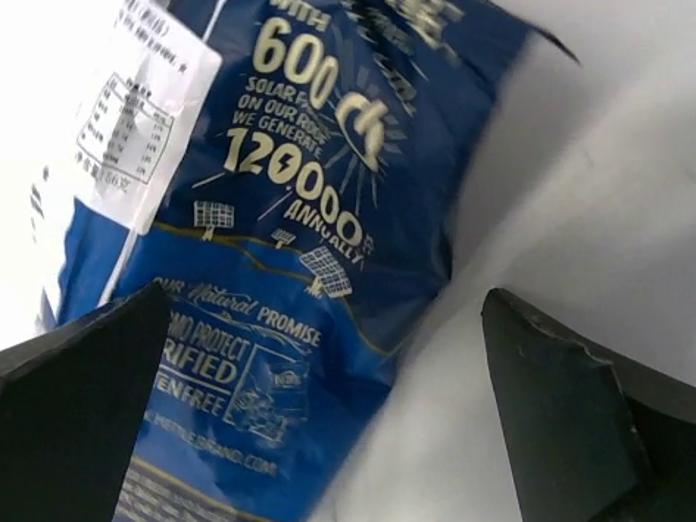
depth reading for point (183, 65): 119 mm
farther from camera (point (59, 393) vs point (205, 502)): point (205, 502)
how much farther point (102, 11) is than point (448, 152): 83 mm
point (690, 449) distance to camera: 63 mm
